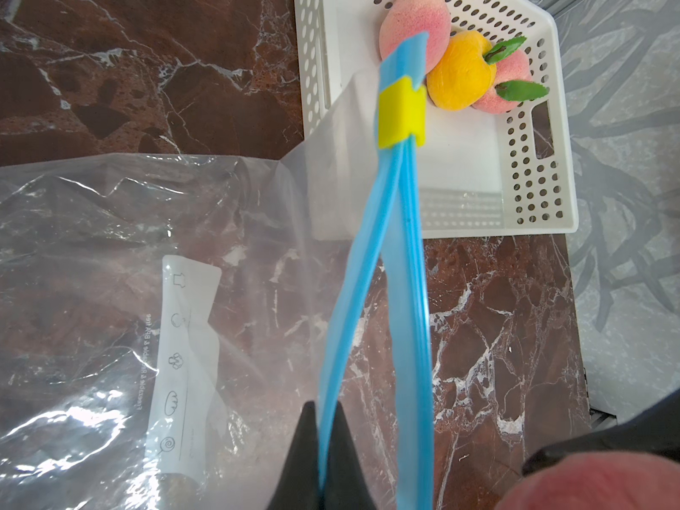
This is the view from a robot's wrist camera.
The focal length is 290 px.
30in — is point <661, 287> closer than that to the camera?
yes
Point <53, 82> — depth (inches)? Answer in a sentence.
Point <53, 82> sits about 7.2in away.
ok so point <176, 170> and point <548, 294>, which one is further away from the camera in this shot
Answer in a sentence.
Point <548, 294> is more distant.
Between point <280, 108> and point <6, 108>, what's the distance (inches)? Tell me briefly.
approx 7.4in
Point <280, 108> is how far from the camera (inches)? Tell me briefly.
Around 10.5in.
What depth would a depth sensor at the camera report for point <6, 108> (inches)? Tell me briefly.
6.6in, roughly.
